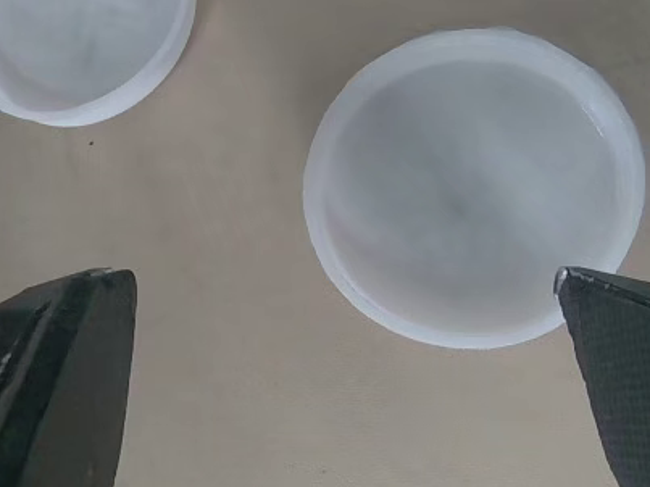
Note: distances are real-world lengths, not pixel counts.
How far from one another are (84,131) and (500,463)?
0.415 ft

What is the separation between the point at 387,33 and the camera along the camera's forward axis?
150 millimetres

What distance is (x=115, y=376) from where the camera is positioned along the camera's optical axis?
0.085 m

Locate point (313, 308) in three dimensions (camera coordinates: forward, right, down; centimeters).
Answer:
(14.3, -0.3, 1.5)

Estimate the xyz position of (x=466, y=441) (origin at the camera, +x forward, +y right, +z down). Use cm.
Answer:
(13.2, 2.9, 4.0)

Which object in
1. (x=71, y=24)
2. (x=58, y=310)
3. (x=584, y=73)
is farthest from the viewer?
(x=71, y=24)

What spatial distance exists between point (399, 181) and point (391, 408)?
0.160 feet

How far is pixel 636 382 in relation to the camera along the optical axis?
83mm

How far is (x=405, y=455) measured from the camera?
0.134 m

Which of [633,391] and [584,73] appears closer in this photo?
[633,391]

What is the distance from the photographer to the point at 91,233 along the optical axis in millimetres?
156

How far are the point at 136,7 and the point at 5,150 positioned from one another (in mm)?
52

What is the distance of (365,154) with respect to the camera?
14.0cm

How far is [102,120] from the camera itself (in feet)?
0.521

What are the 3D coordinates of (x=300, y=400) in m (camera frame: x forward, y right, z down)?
(0.140, -0.005, 0.035)

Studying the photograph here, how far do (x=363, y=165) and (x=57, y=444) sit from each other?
0.093 meters

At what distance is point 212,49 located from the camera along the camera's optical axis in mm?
158

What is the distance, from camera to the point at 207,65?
0.516 feet

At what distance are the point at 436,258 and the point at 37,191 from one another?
10.3 centimetres

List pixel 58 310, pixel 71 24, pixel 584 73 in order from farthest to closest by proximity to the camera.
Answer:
pixel 71 24
pixel 584 73
pixel 58 310

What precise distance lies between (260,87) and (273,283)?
48 millimetres

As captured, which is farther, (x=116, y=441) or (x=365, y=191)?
(x=365, y=191)
